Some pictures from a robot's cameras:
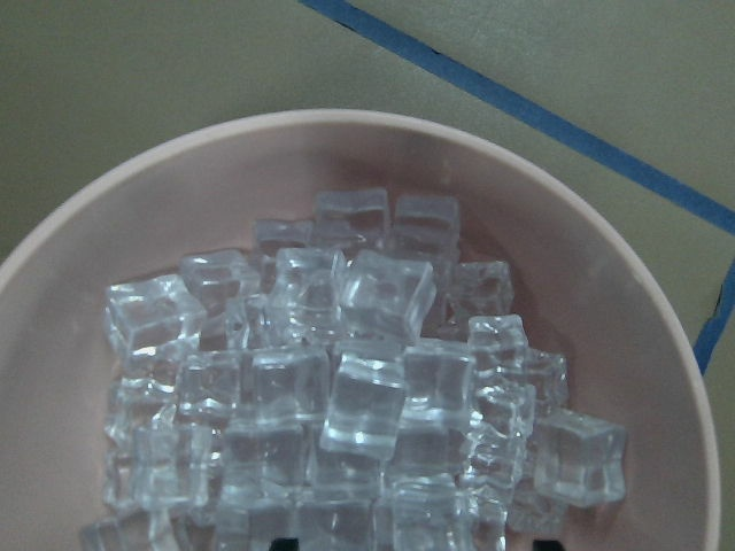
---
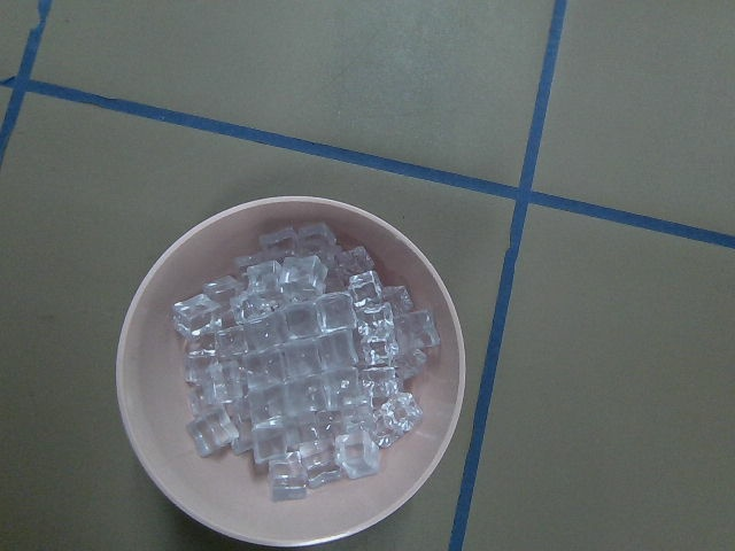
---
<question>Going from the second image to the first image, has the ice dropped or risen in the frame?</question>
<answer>risen</answer>
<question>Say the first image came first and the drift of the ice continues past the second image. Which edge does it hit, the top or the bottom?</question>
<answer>the bottom</answer>
